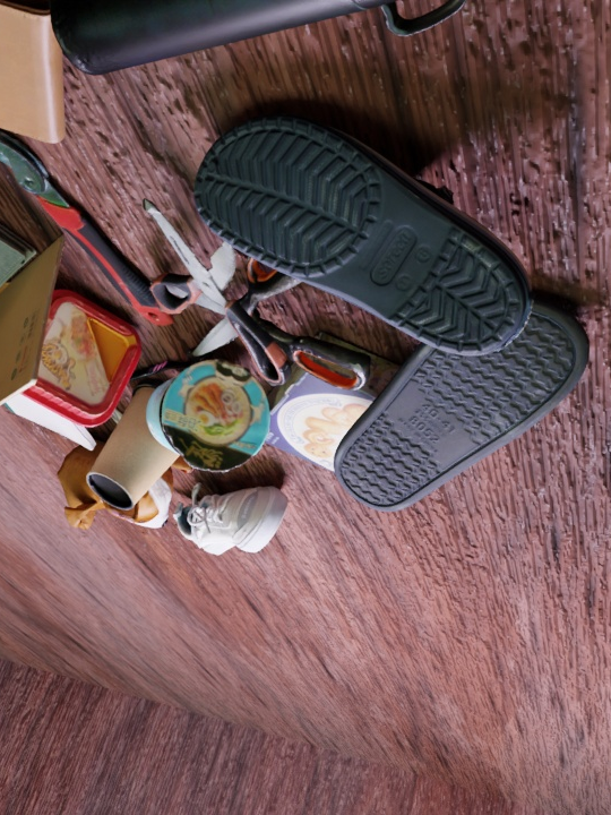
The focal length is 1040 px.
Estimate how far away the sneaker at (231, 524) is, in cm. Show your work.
Edge pixels: (174, 516), (283, 518)
Real span across the line of sight ≈ 13.9 cm
Span in pixels = √((283 - 174)² + (518 - 516)²) = 109 px
Distance from the camera = focal length · real span / span in pixels = 1040 · 13.9 / 109 = 132.6 cm
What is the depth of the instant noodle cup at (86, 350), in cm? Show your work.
Edge pixels: (101, 306), (50, 409)
Real span across the line of sight ≈ 11.8 cm
Span in pixels = √((101 - 50)² + (409 - 306)²) = 115 px
Distance from the camera = focal length · real span / span in pixels = 1040 · 11.8 / 115 = 106.7 cm
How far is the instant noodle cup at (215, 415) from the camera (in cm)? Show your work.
Edge pixels: (145, 415), (269, 415)
Real span across the line of sight ≈ 12.6 cm
Span in pixels = 269 - 145 = 124 px
Distance from the camera = focal length · real span / span in pixels = 1040 · 12.6 / 124 = 105.7 cm
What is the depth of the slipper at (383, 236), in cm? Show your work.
Edge pixels: (208, 150), (529, 313)
Real span across the line of sight ≈ 25.2 cm
Span in pixels = √((529 - 208)² + (313 - 150)²) = 360 px
Distance from the camera = focal length · real span / span in pixels = 1040 · 25.2 / 360 = 72.8 cm
